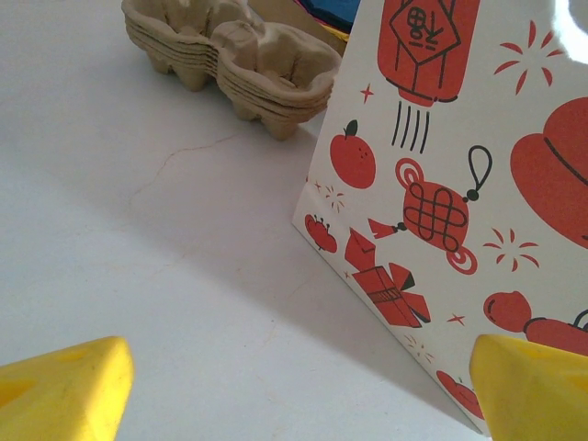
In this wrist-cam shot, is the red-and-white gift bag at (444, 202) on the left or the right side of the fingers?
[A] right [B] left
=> A
